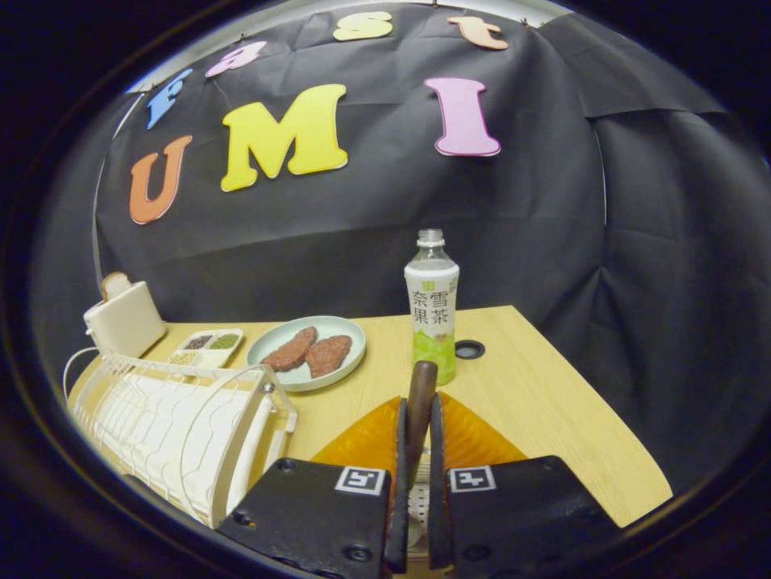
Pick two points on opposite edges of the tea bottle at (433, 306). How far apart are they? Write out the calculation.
Physical size ≈ 4.9 cm
Edges: (409, 306), (455, 306)
Apparent size = 455 - 409 = 46 px
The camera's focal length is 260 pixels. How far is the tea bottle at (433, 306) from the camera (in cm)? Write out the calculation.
Depth = focal length * physical size / apparent size = 260 * 4.9 / 46 = 27.7 cm
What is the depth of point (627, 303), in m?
0.558
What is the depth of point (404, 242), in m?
0.591
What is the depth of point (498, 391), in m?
0.302
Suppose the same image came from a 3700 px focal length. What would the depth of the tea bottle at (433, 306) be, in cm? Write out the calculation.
Depth = focal length * physical size / apparent size = 3700 * 4.9 / 46 = 394.1 cm
